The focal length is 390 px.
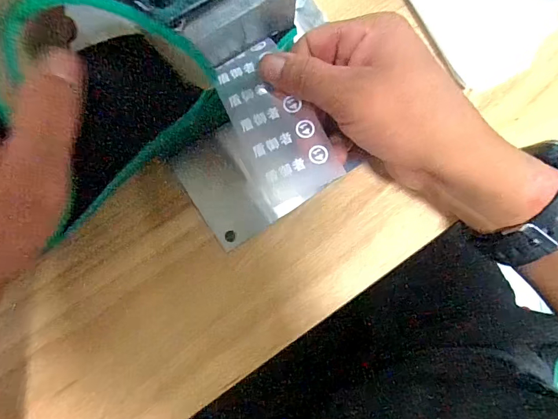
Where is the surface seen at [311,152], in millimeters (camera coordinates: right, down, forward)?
(18, -31, 213)

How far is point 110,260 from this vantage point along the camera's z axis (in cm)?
24.5

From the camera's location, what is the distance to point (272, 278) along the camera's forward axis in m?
0.24

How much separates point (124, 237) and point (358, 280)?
15.1 centimetres

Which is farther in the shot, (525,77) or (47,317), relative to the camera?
(525,77)

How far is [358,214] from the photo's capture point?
0.831ft

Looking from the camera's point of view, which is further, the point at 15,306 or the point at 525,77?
the point at 525,77

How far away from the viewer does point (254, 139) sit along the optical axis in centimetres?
21.3

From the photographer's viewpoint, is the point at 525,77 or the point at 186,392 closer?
the point at 186,392

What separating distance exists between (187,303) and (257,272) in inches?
1.91

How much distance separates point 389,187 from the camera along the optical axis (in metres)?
0.26

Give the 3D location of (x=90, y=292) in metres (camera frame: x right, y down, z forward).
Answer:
(-0.118, 0.052, 0.244)

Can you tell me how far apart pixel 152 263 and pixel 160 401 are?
0.08 metres

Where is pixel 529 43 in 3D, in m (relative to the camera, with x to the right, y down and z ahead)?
(0.174, -0.116, 0.271)

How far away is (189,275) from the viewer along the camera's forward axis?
9.74 inches

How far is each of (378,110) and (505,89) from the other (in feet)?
0.44

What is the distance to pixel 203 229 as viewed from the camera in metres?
0.25

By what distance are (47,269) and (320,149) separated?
0.18 m

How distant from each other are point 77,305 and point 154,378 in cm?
6.6

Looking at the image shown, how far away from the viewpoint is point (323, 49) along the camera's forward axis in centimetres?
21.3

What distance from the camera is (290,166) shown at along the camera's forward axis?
21.1 centimetres
